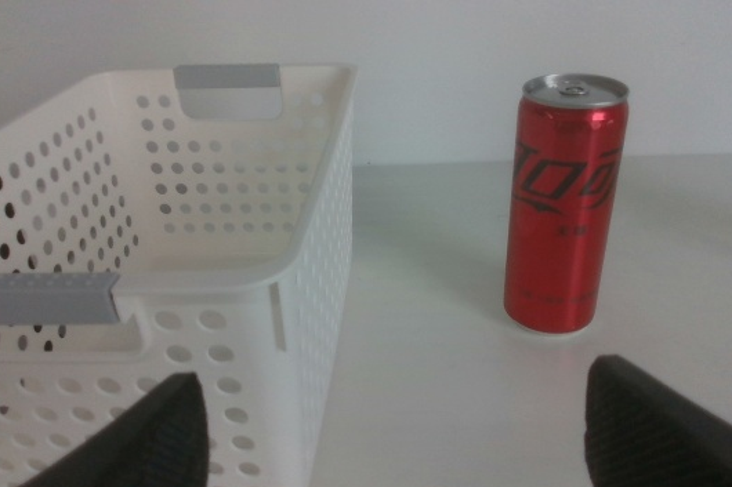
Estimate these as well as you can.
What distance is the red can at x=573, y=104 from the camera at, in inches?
Estimated at 11.7in.
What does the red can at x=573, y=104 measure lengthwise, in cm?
Estimated 15.0cm.
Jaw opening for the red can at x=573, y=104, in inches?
That'd be about 2.0in.
